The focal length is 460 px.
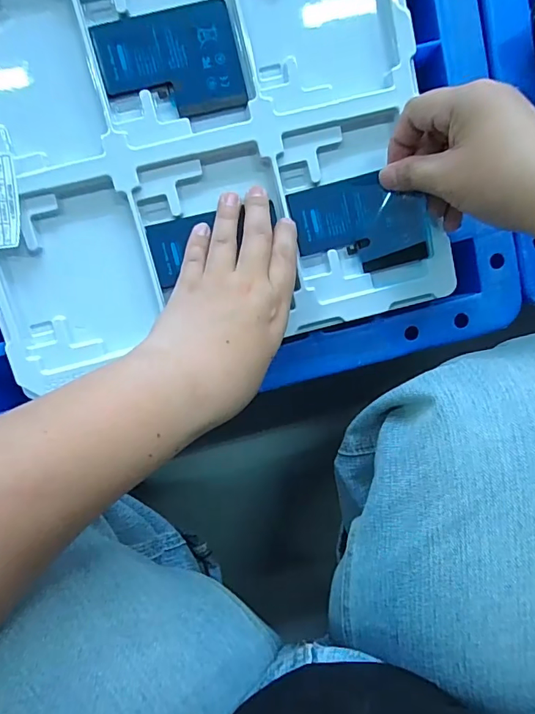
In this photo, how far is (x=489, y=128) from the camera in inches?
9.41

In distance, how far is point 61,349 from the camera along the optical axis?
12.74 inches

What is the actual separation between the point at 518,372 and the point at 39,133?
331 mm

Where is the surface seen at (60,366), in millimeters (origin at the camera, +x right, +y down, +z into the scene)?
(-144, 7, 323)

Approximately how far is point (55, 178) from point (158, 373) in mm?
178

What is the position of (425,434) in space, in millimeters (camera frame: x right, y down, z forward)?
(95, 46, 277)

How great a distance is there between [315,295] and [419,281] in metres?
0.077

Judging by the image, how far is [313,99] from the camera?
31.1cm

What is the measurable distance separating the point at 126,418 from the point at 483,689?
23.2cm

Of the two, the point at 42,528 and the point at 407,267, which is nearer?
the point at 42,528

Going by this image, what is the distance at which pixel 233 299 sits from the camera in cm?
25.6

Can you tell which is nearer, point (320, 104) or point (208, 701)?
point (208, 701)

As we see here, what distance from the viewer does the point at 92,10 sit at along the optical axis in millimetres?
289

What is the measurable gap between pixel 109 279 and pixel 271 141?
0.476ft

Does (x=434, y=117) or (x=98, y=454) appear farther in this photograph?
(x=434, y=117)

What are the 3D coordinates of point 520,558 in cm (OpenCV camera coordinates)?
(12.6, 10.1, 23.2)

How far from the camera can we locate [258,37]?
304 mm

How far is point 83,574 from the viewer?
0.241 metres

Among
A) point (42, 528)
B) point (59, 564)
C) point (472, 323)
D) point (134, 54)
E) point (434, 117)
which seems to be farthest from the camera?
point (472, 323)

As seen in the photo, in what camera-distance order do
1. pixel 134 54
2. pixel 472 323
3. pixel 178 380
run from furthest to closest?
pixel 472 323 → pixel 134 54 → pixel 178 380

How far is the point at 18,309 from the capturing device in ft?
1.051

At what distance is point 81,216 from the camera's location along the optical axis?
315 millimetres

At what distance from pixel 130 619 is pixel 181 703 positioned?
55 mm
